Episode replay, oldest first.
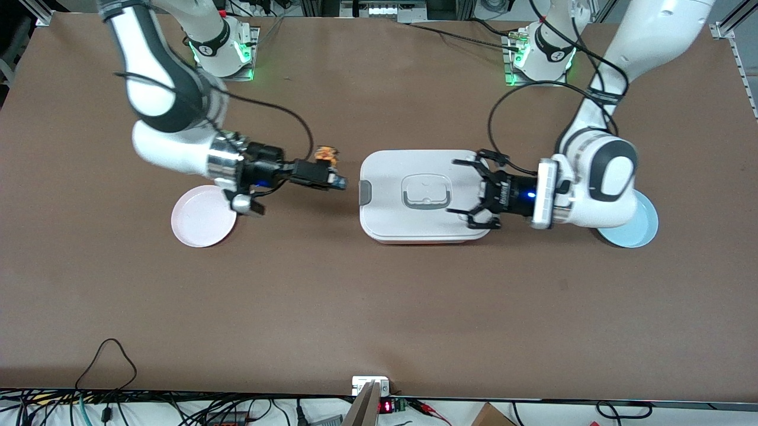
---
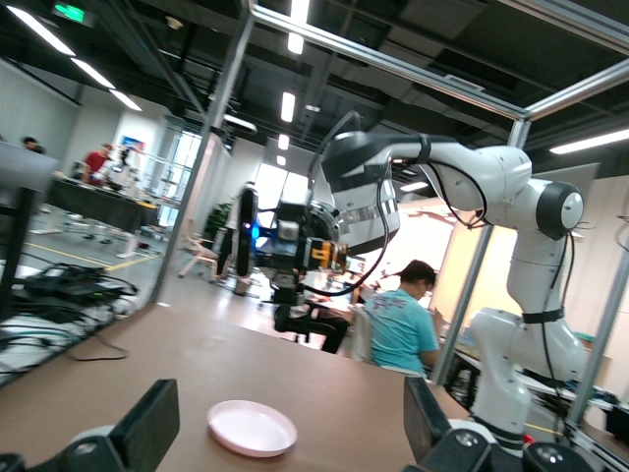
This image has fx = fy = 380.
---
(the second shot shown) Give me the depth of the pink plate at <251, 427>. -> 31.3 inches
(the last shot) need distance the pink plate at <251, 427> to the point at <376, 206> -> 21.4 inches
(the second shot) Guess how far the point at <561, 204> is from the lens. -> 25.8 inches
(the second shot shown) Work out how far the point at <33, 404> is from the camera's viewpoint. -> 26.0 inches
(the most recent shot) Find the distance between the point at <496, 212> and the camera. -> 28.5 inches
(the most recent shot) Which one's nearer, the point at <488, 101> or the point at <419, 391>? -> the point at <419, 391>
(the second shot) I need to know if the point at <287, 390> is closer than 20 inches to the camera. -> no
